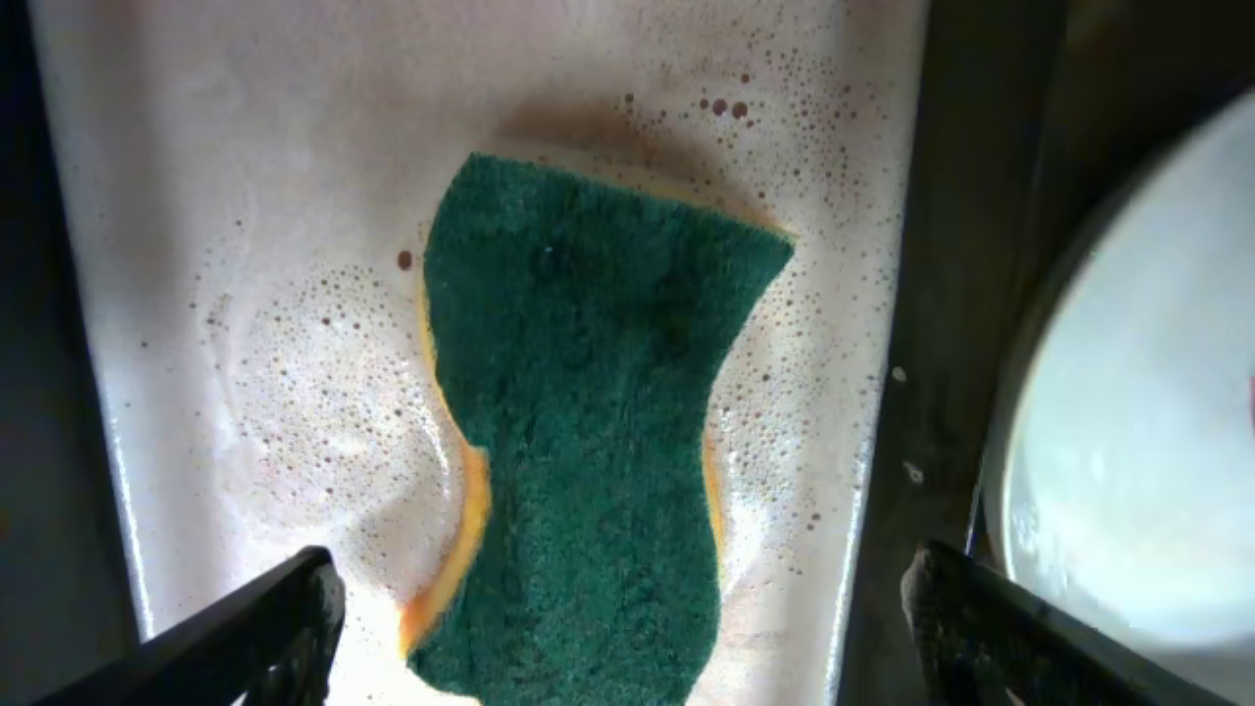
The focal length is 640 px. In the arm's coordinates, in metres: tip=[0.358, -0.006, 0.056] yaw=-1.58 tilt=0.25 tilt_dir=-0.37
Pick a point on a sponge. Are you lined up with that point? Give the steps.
Sponge: at (589, 432)
Going straight down, the gripper lands at: (609, 488)
Offset right in the image ≈ -0.004 m
Offset up in the image ≈ 0.012 m
Image right, in the arm's axes = (cos(yaw), sin(yaw)) = (cos(-1.58), sin(-1.58)) = (-0.009, -1.000)
Image up, in the arm's axes = (-sin(yaw), cos(yaw)) = (1.000, -0.009)
Move = offset right * image right + offset up * image up = -0.004 * (-0.009, -1.000) + 0.012 * (1.000, -0.009) = (0.012, 0.004) m
Goal = tip + move = (0.358, -0.006) + (0.012, 0.004) = (0.370, -0.002) m
Distance to move = sqrt(0.012^2 + 0.004^2) = 0.013 m
Lined up (within 0.02 m)? 0.013 < 0.02, so yes
